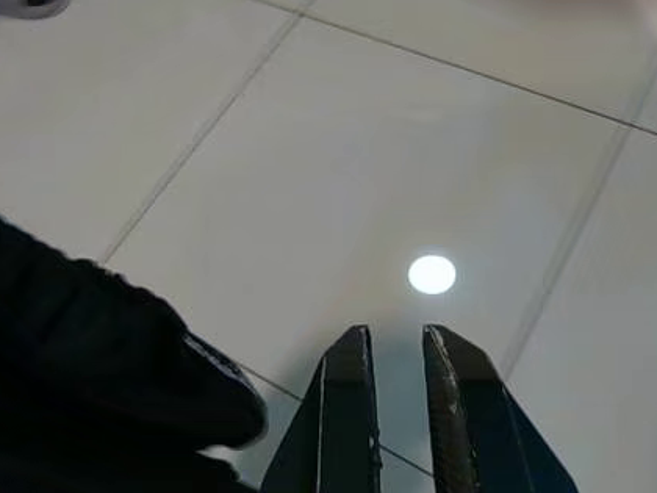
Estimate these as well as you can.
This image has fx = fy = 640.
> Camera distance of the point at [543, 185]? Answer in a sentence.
The point at [543, 185] sits 89.0 centimeters from the camera.
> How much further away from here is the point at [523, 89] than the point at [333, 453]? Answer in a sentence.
The point at [523, 89] sits deeper in the scene than the point at [333, 453], by 88.8 centimeters.
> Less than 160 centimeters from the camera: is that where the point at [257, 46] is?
yes
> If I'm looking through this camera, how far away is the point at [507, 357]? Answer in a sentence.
The camera sees the point at [507, 357] at a depth of 79.6 centimeters.
